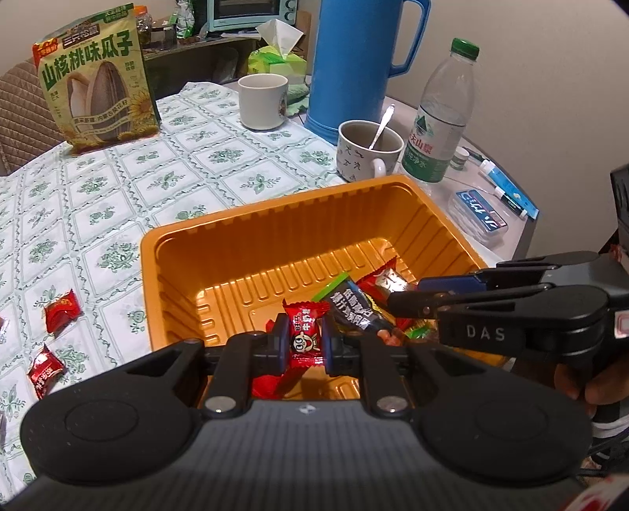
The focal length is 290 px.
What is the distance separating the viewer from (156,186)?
0.355 m

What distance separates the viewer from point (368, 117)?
43.1 cm

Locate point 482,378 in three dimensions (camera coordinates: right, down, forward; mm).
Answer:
(47, 34, 62)

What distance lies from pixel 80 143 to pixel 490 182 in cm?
75.6

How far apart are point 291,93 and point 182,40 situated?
772mm

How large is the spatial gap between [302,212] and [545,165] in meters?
0.851

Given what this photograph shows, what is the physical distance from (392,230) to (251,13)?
4.005 feet

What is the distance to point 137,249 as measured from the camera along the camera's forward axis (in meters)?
0.286

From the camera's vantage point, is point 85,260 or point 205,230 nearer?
point 205,230

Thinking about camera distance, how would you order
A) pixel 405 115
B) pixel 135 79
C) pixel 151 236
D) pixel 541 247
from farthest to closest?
pixel 541 247 → pixel 405 115 → pixel 135 79 → pixel 151 236

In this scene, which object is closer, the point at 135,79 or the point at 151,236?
the point at 151,236

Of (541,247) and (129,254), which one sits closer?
(129,254)

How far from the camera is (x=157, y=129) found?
17.64 inches

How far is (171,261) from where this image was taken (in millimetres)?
228

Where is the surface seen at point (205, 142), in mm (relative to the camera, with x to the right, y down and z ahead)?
(-164, -171, 433)

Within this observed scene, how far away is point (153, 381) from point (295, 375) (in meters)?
0.172

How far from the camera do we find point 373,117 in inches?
17.24

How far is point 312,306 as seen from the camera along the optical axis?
0.497ft

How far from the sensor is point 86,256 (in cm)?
27.0

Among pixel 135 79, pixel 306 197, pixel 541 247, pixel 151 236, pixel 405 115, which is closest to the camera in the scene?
pixel 151 236

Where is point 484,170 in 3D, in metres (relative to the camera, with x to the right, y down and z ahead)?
(0.322, -0.141, 0.447)

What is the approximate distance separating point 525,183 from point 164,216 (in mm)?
969

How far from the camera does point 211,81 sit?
47.32 inches
